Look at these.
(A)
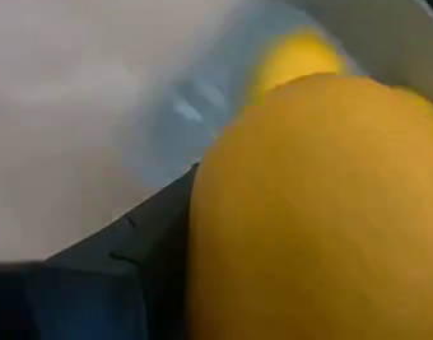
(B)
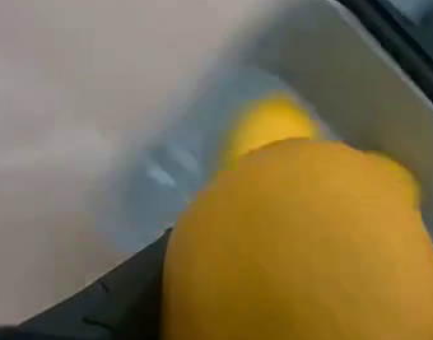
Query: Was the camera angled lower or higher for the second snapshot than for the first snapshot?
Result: higher
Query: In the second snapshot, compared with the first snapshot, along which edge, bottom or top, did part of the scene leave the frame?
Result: bottom
